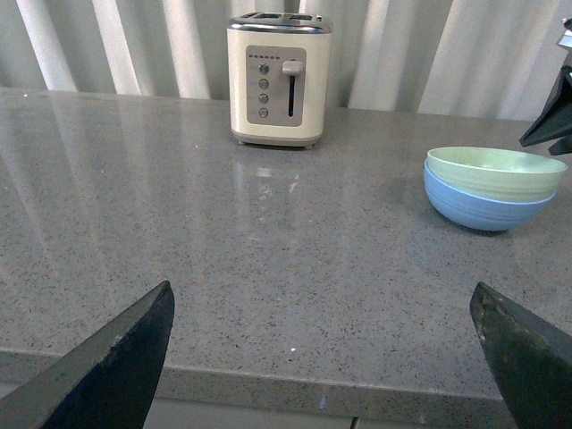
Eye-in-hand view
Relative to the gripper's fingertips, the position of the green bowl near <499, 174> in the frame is higher.
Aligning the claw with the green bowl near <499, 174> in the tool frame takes 19.3 cm to the right and 6.1 cm down.
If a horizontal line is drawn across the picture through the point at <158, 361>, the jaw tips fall above it.
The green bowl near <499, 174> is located 30.8 cm from the end effector's fingertips.
